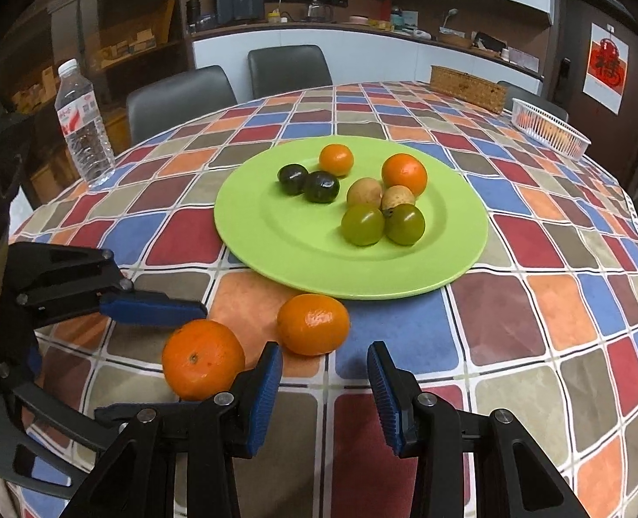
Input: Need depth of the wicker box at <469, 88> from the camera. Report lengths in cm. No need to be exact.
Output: 62 centimeters from the camera.
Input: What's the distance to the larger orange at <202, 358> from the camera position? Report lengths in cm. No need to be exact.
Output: 10 centimeters from the camera.
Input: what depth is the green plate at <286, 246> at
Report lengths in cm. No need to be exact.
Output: Depth: 17 centimeters.
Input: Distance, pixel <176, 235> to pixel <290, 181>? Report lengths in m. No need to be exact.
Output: That's roughly 0.11 meters.
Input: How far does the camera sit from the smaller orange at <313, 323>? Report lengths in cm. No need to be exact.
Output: I'd estimate 12 centimeters.
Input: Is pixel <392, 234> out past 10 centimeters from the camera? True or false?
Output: true
